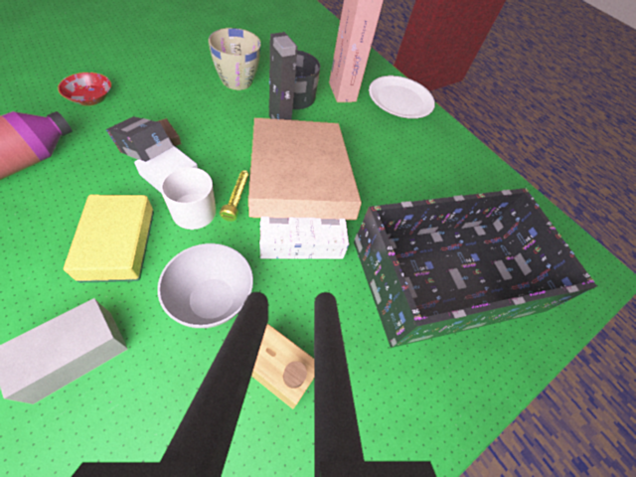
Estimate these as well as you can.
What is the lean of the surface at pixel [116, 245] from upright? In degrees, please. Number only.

90

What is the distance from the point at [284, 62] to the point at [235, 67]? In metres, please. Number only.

0.135

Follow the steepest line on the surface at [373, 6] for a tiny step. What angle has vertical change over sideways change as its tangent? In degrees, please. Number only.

90

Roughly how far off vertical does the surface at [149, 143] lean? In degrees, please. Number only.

25

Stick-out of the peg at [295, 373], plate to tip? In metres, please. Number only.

0.016

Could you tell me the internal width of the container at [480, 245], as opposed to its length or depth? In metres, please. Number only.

0.131

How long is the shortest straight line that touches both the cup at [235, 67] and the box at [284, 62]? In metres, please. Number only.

0.070

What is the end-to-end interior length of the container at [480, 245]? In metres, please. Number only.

0.213

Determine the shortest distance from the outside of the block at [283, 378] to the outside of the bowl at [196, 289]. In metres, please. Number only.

0.026

